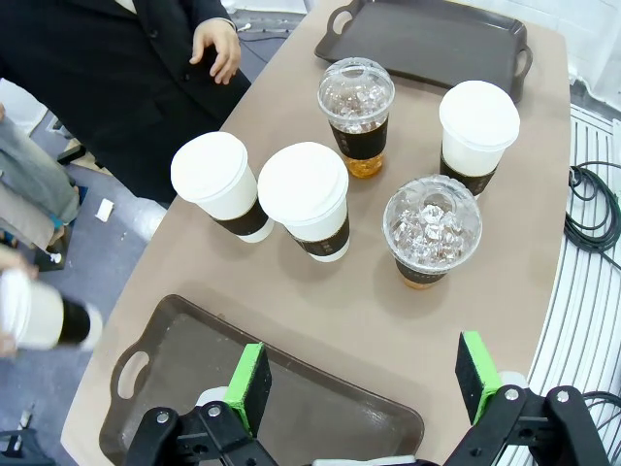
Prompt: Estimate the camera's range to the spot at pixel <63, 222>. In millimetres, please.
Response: Roughly 1810 mm

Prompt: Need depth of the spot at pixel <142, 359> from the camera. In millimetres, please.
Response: Roughly 463 mm

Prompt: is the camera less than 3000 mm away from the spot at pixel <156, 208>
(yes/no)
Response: Yes

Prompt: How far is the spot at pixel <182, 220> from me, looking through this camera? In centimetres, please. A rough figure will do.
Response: Roughly 55 cm

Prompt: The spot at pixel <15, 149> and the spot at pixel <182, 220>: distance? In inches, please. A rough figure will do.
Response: Roughly 61 in

